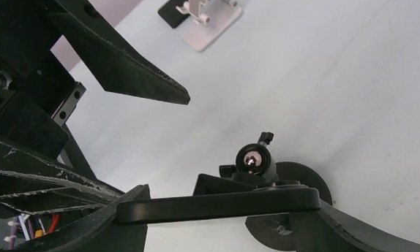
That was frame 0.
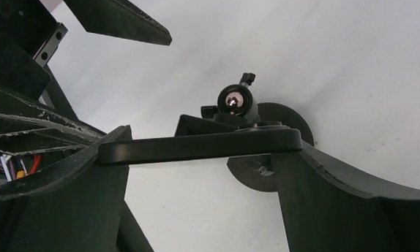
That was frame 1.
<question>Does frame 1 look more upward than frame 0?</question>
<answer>No</answer>
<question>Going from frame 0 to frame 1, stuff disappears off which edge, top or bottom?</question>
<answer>Top</answer>
